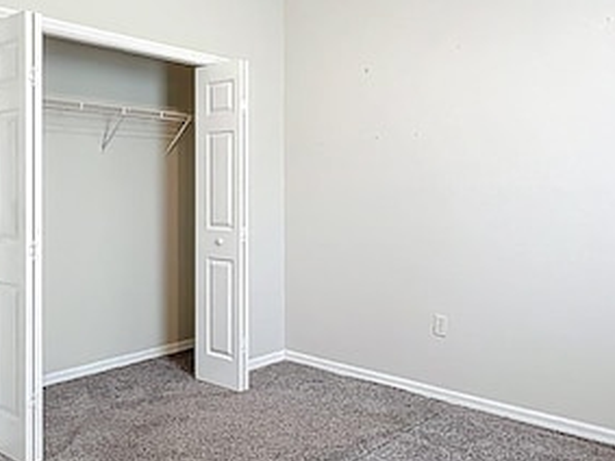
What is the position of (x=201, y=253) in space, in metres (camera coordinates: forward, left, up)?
(4.16, 0.71, -0.14)

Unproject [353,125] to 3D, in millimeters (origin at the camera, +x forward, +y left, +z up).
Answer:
(4154, -296, 706)

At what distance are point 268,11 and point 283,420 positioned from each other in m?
2.74

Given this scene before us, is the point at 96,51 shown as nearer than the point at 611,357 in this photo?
No

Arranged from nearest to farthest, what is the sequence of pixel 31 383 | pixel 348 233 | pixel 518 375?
pixel 31 383 → pixel 518 375 → pixel 348 233

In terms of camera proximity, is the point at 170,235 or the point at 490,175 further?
the point at 170,235

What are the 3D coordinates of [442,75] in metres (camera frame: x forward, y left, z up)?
(3.70, -0.79, 0.92)

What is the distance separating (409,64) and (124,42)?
66.8 inches

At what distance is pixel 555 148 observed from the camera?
3295 mm

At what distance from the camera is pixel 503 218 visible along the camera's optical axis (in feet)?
11.5

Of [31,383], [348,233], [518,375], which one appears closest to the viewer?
[31,383]

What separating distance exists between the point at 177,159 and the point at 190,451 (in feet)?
7.85

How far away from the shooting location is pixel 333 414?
358 cm

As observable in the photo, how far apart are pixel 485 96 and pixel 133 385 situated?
274 centimetres

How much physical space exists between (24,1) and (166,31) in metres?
0.88

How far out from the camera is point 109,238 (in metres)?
4.39

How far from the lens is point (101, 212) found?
4.33 meters

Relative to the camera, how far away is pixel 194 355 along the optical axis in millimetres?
4464

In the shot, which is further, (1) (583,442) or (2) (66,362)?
(2) (66,362)

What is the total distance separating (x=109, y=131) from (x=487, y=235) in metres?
2.60

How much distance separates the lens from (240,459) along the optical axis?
2981mm

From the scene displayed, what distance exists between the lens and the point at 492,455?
10.1ft

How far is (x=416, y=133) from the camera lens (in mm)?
3839
